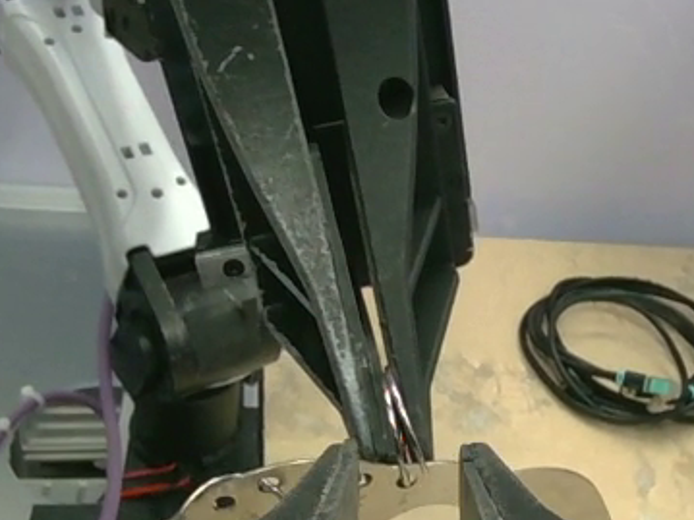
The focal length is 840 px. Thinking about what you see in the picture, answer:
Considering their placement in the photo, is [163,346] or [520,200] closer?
[163,346]

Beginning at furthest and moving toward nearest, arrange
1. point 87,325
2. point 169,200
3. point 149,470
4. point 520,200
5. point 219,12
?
point 520,200 > point 87,325 > point 149,470 > point 169,200 > point 219,12

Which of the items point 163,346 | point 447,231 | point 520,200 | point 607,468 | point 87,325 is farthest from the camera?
point 520,200

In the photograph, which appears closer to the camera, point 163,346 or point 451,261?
point 451,261

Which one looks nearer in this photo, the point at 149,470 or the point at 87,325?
the point at 149,470

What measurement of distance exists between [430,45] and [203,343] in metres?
0.261

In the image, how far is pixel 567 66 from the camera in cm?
72.0

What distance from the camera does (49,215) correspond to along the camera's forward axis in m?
0.732

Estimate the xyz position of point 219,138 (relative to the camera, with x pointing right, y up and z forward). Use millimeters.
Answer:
(-28, 28, 195)

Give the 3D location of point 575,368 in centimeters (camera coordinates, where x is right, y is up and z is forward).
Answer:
(17.1, -8.1, 61.2)

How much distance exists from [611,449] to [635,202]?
1.025 ft

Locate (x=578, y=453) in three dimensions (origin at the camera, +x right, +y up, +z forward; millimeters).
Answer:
(163, -136, 574)

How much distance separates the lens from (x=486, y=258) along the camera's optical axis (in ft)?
2.498

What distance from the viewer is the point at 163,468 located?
51.4 cm

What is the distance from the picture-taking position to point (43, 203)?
743 mm

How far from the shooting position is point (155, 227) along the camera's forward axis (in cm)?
46.4

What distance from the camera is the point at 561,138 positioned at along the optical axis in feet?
2.488

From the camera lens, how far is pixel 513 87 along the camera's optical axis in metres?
0.728

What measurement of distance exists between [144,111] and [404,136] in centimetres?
34.6

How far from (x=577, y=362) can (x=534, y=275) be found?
0.480 feet

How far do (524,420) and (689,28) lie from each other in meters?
0.376

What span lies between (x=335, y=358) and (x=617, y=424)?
0.480 meters

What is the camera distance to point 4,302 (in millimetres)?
636
